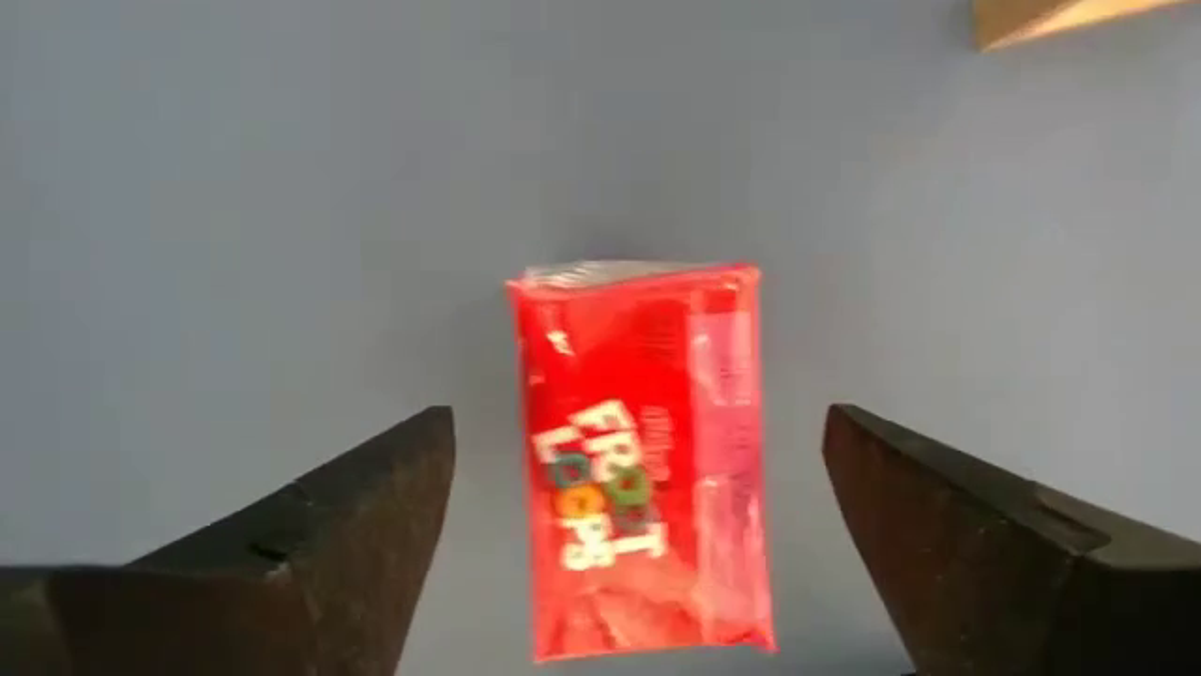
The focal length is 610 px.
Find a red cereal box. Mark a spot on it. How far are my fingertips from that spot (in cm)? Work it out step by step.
Where the fingertips would meet: at (652, 440), depth ≈ 10.9 cm
Red cereal box: at (635, 329), depth ≈ 10.7 cm
Forward = object depth - fingertip depth = 10.7 - 10.9 = -0.2 cm
Right of the fingertips ≈ -0.3 cm
Down from the fingertips ≈ -2.0 cm
Distance = sqrt(forward^2 + right^2 + down^2) = sqrt((-0.2)^2 + (-0.3)^2 + (-2.0)^2) = 2.0 cm
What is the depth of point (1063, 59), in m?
0.214
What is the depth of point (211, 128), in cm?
22.6
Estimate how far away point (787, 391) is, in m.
0.232
